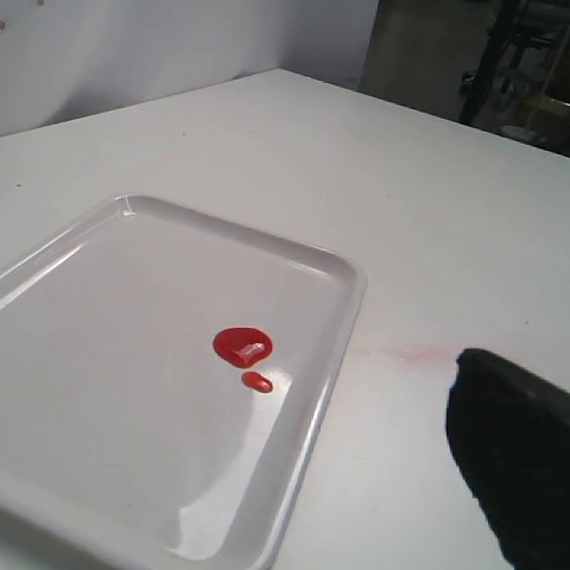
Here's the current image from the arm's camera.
[request] Would you say the red sauce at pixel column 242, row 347 is narrower than 2 cm? True or false?
[reply] False
[request] Relative position in the image: is the red sauce right or left of the tray at pixel column 128, row 445?
[reply] Right
[request] In this photo, would you say the red sauce is down or up from the tray at pixel column 128, row 445?
[reply] Up
